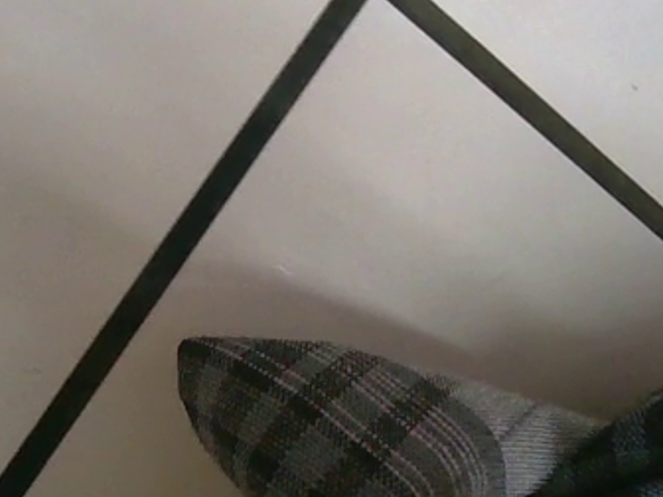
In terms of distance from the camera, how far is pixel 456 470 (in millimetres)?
84

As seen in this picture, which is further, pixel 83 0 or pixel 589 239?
pixel 589 239

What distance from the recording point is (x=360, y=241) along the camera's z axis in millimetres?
103

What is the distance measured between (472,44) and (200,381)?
0.187 ft

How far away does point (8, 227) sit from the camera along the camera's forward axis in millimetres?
90

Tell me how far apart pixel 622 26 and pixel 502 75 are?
21 mm

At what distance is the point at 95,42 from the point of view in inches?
3.58

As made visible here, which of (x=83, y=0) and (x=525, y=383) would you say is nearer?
(x=83, y=0)

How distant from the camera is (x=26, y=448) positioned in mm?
93

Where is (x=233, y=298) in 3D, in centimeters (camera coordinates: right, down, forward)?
(-1.2, 0.6, 9.9)

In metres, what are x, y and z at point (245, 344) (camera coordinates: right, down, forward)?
(-0.011, 0.012, 0.095)

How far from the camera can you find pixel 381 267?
0.10 meters

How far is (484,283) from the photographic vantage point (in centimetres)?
10.9

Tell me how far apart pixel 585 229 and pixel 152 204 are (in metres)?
0.06

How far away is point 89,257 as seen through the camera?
93 millimetres

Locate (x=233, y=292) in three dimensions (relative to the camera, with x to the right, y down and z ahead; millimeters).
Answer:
(-12, 6, 99)

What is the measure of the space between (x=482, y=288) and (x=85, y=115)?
5.7 cm

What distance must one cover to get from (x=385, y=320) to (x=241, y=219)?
0.02m

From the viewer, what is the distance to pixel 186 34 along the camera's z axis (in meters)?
0.09
